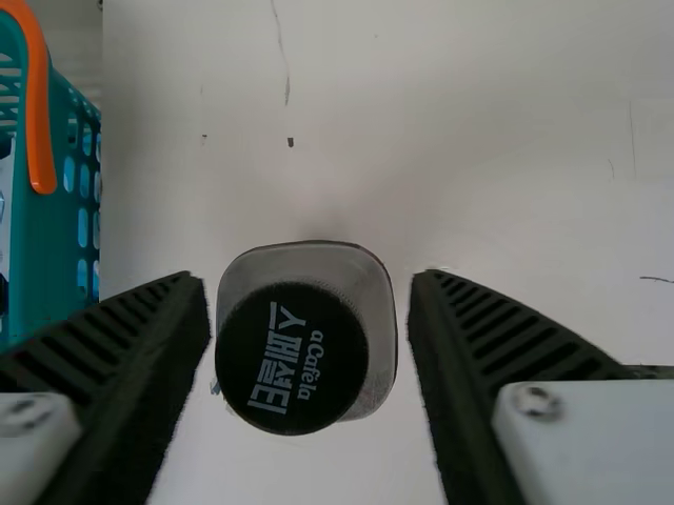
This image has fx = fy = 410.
### How far does the spot at pixel <243, 179> lie from the point of view of this shot in meters? Just the number.
0.272

### Between the spot at pixel <555, 256> and the spot at pixel <90, 223>, what's the distance in meters? Just the number.
0.302

### How far does the camera sit from the spot at pixel <353, 221> in meters? Just the number.
0.270

### Give the depth of the spot at pixel <625, 316> relative to the camera. I need it in meters. Just the number.
0.265

### Which lies at a shorter distance from the camera: the spot at pixel <445, 62> or the spot at pixel <71, 436>?
spot at pixel <71, 436>

### How far from the camera would you say the spot at pixel <90, 223> is in meters? Just the number.
0.260

### How far is the spot at pixel <555, 256> from where the picture was taken in meters? Just the number.
0.268

